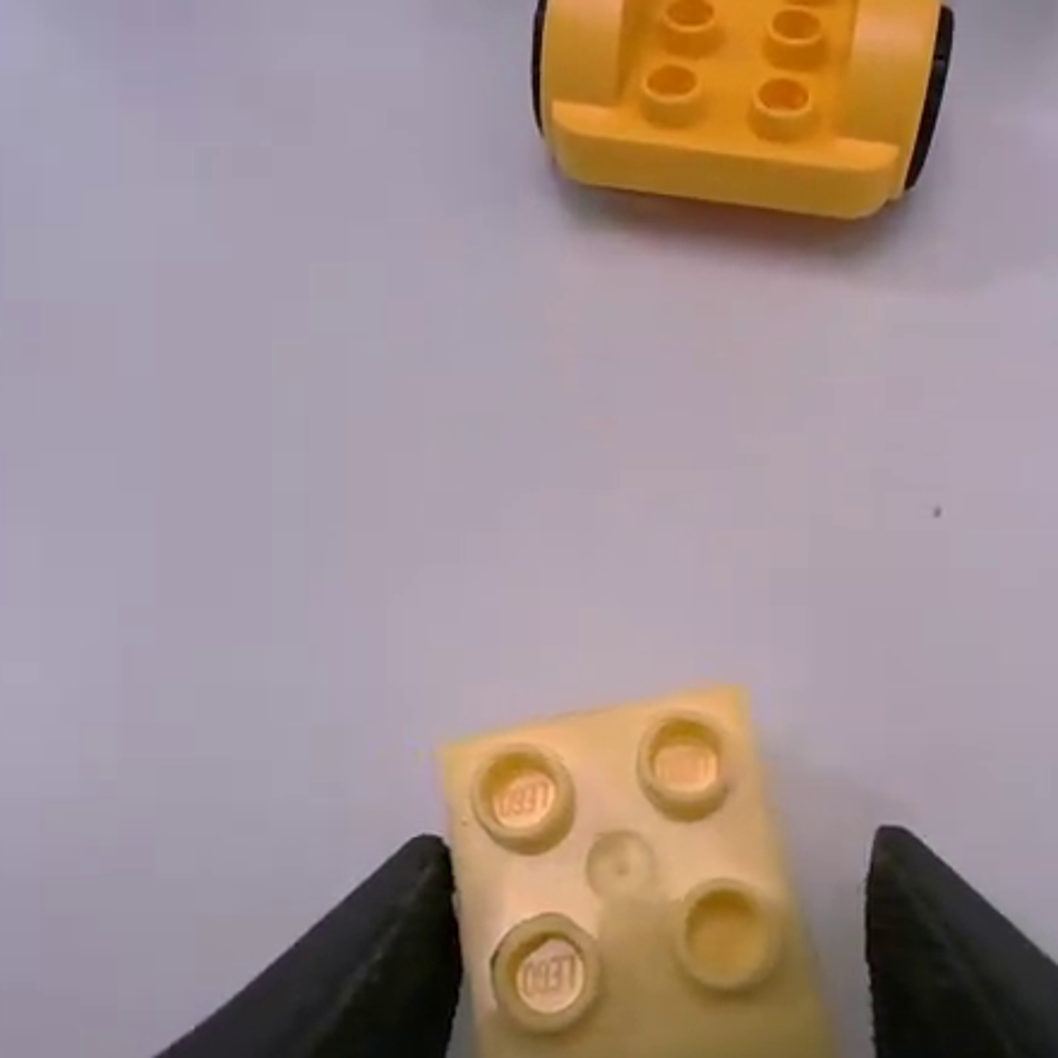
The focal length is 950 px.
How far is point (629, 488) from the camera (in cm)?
12.9
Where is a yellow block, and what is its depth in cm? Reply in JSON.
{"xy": [636, 948], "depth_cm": 8.5}
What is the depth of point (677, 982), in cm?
8.4
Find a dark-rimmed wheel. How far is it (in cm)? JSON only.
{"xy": [946, 15], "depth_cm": 13.5}
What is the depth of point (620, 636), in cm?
11.9
